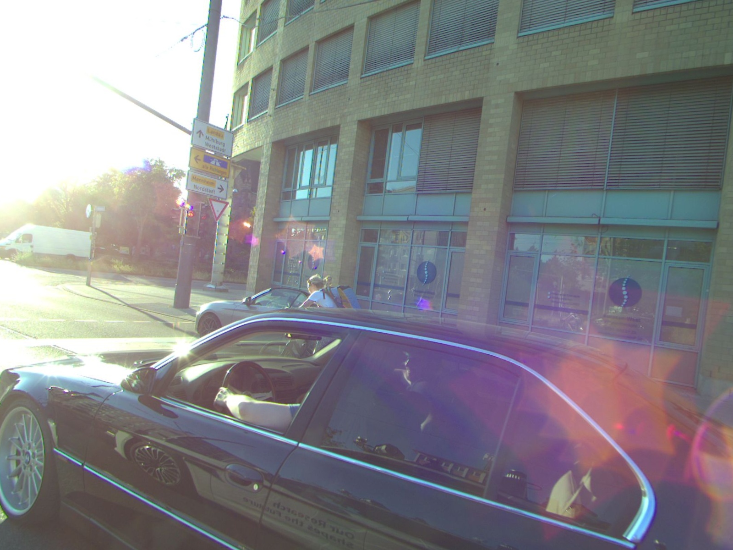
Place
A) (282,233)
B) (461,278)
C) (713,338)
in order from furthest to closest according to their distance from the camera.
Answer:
(282,233) > (461,278) > (713,338)

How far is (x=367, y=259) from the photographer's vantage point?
16.0m

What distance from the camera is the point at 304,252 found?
60.8ft

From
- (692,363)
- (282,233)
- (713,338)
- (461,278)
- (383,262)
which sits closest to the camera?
(713,338)

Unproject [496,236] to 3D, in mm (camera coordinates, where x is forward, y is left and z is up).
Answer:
(12347, -3482, 991)

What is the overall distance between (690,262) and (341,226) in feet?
34.3

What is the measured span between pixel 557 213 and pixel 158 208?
1948 inches

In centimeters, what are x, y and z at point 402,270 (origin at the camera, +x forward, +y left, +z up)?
(1507, -117, 15)

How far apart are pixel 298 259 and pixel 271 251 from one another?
6.27 ft

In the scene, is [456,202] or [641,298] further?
[456,202]

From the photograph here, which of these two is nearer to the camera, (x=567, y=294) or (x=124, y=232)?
(x=567, y=294)

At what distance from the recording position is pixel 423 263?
571 inches

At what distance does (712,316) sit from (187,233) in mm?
55026

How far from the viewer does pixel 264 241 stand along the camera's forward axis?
19.8m

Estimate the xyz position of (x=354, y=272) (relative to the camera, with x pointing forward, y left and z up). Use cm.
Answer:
(1627, 44, 10)

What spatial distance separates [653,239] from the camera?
11.1 metres

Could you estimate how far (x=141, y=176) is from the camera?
47.9 meters

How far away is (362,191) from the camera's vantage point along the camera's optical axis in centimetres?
1624

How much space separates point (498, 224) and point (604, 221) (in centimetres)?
250

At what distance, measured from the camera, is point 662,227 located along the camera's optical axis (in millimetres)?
10709

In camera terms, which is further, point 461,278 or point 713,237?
point 461,278

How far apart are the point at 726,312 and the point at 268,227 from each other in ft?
52.0

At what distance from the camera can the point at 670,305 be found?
35.6 feet
